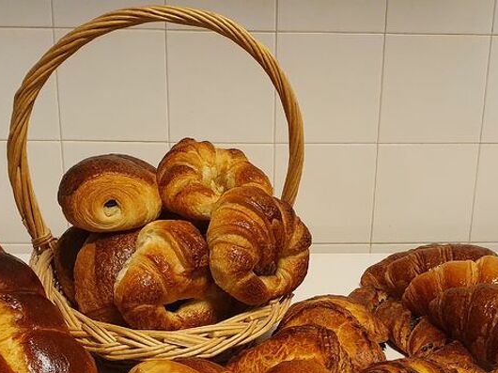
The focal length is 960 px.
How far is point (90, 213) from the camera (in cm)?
80.1
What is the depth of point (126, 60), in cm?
113.4
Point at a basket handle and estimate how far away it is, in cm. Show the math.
Location: (111, 25)
Endpoints: (9, 132), (274, 59)
Apparent span = sqrt((274 - 9)^2 + (132 - 59)^2) = 275 px
Actual span: about 23.5 cm
Depth = focal length * actual span / apparent span = 960 * 23.5 / 275 = 82.0 cm
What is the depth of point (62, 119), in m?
1.157
